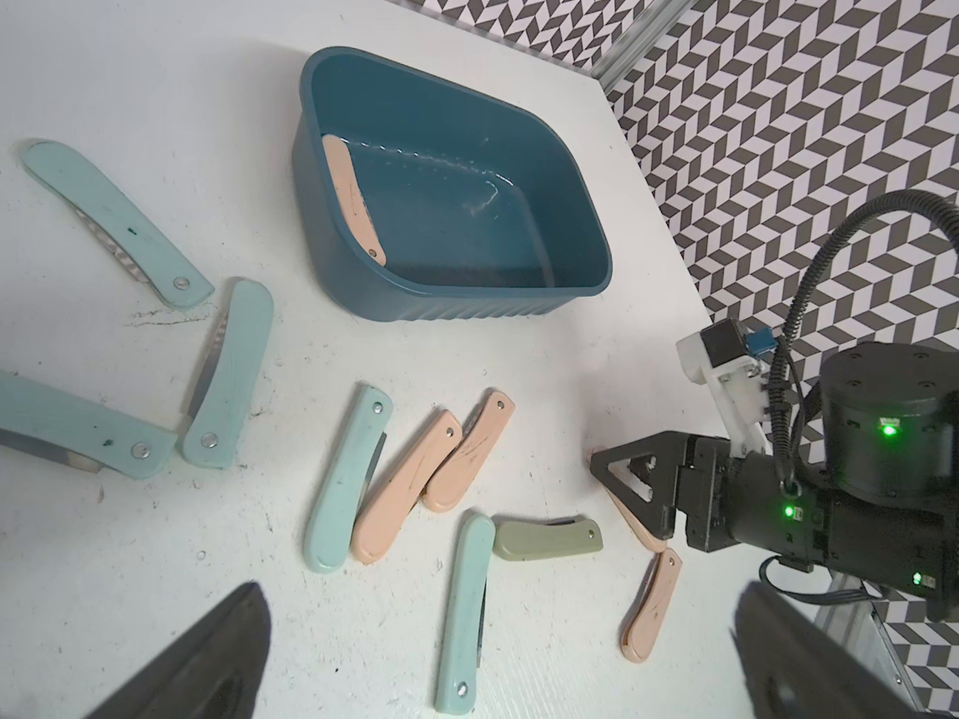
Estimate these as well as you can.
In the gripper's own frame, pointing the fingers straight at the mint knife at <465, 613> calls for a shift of 1.0 cm left and 17.7 cm down.
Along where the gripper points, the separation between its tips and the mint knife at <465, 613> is 11.3 cm.
